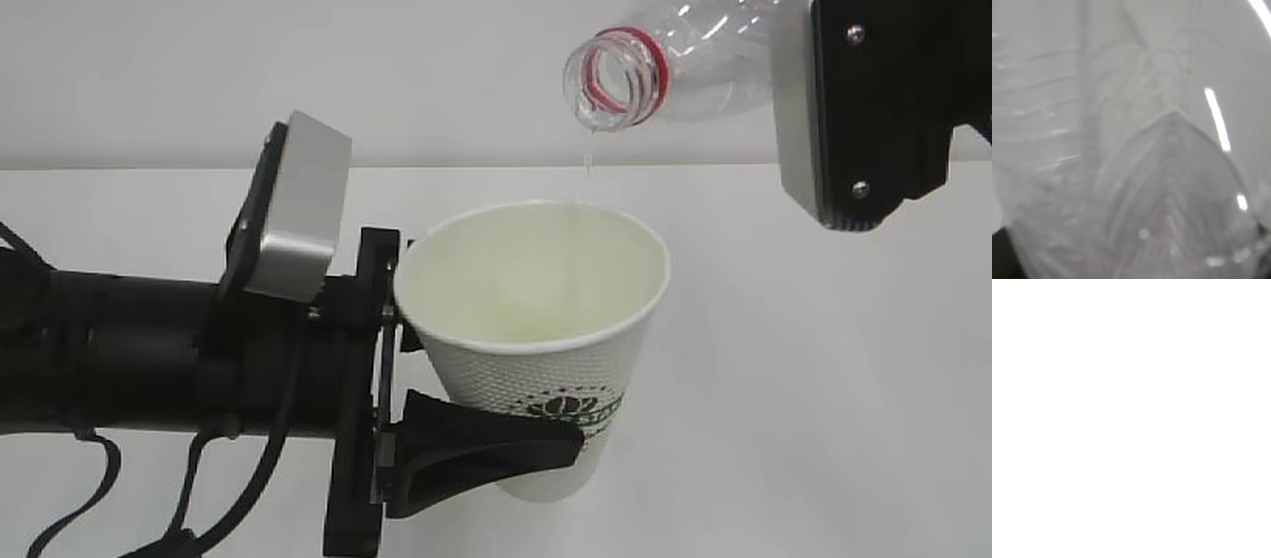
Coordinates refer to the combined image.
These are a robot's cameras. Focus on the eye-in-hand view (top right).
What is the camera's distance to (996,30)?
1.324 feet

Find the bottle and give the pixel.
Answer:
(1137,151)

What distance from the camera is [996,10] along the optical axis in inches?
15.88

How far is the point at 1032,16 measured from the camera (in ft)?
1.360

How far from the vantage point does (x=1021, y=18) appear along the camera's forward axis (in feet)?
1.354

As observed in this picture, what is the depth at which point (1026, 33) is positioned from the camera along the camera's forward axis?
41.2 cm

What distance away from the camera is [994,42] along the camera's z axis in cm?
40.3

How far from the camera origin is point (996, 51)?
1.324 ft
